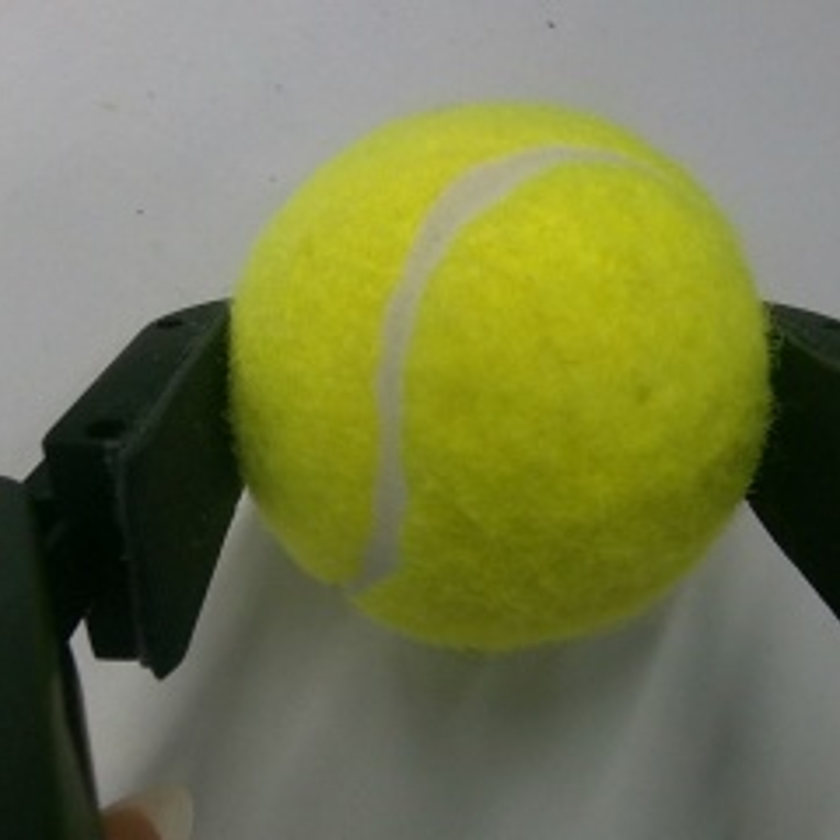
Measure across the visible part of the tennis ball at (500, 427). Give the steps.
Physical span ≈ 5.7 cm
Endpoints: (500, 106), (500, 649)
Apparent span = 649 − 106 = 543 px
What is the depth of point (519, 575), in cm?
7.6
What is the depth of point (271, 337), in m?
0.077
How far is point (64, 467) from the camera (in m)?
0.072
